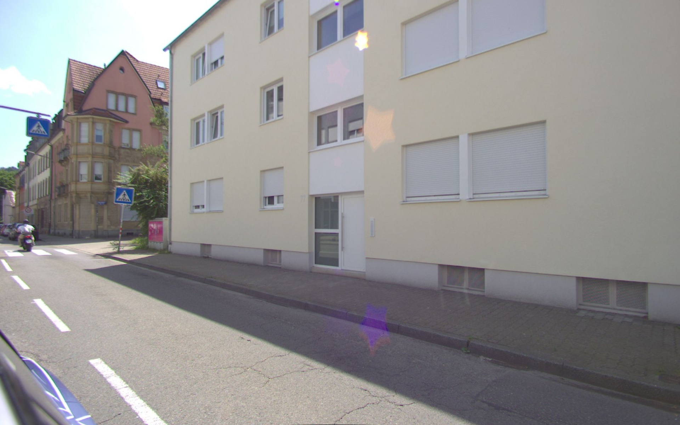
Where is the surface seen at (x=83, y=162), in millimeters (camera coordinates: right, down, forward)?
(-22433, -4208, 31519)

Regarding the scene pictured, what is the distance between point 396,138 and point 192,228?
34.8ft

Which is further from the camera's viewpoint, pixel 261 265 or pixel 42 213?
pixel 42 213

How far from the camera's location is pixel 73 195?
31354 mm

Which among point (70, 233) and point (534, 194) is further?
point (70, 233)

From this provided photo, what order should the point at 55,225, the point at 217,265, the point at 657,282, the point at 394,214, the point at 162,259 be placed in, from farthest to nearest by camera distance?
the point at 55,225
the point at 162,259
the point at 217,265
the point at 394,214
the point at 657,282

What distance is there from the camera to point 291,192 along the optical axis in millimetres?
10614

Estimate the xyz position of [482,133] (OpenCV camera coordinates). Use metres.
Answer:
(2.84, -1.45, 6.81)

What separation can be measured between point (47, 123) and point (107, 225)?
62.3 ft

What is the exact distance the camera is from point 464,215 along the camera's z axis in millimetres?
6966

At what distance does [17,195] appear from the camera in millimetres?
73416

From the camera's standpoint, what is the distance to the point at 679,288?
4.86 meters

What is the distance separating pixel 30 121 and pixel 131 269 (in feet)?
29.2

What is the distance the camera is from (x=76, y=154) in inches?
1240

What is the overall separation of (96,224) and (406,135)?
1310 inches

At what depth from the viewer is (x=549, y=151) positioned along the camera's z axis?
19.9 feet

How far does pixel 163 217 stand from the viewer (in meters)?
18.4

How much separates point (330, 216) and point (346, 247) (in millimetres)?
1125

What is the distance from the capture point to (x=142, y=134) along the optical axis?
34272 mm

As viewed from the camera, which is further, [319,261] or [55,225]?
[55,225]

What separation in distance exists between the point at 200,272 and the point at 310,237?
3.79m

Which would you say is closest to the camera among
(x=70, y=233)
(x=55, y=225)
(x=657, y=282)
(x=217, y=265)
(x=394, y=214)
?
(x=657, y=282)

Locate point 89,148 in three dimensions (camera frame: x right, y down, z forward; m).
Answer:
(-21.83, -5.41, 31.49)
